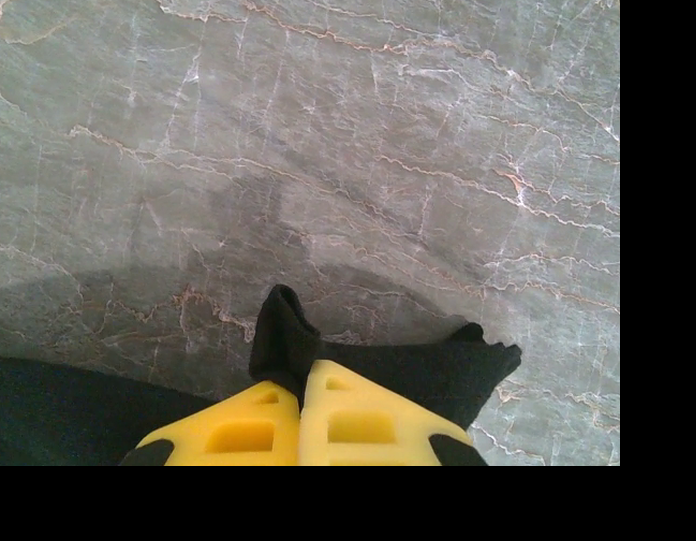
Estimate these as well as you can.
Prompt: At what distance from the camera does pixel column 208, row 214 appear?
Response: 17.6 centimetres

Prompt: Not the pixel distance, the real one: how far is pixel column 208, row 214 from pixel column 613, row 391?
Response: 21.2 centimetres

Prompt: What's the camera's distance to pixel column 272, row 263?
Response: 18.1 centimetres

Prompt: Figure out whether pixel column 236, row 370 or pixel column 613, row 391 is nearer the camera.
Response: pixel column 236, row 370

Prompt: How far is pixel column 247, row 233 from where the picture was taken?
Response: 17.9 centimetres

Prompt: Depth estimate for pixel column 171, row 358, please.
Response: 17.8 centimetres

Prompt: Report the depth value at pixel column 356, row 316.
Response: 18.8 centimetres

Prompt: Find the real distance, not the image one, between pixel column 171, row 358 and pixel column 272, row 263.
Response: 5.9 centimetres

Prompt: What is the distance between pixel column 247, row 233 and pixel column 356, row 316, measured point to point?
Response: 6.1 centimetres

